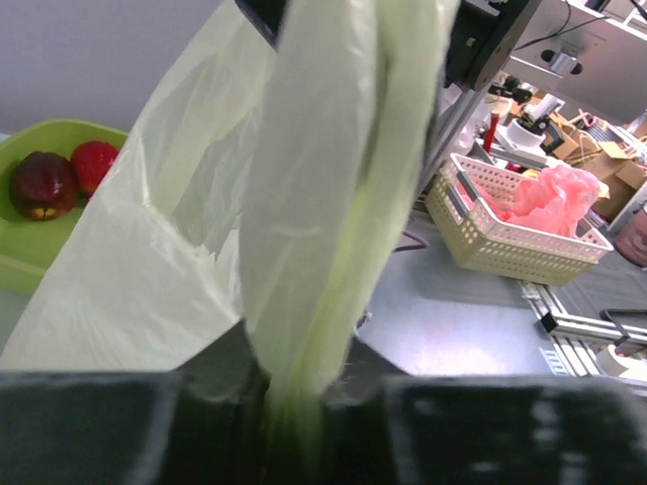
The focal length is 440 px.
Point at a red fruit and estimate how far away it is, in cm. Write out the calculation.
Pixel: (95, 154)
Edge pixels: (78, 180), (103, 141)
Span in pixels = √((103 − 78)² + (180 − 141)²) = 46 px
Physical span ≈ 6.4 cm
Distance from the camera = focal length × physical span ÷ span in pixels = 440 × 6.4 ÷ 46 = 61.2 cm
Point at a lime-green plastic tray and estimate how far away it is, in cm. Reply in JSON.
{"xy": [2, 263], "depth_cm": 41.5}
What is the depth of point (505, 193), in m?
0.904
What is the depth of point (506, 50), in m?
0.405
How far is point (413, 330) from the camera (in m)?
0.641
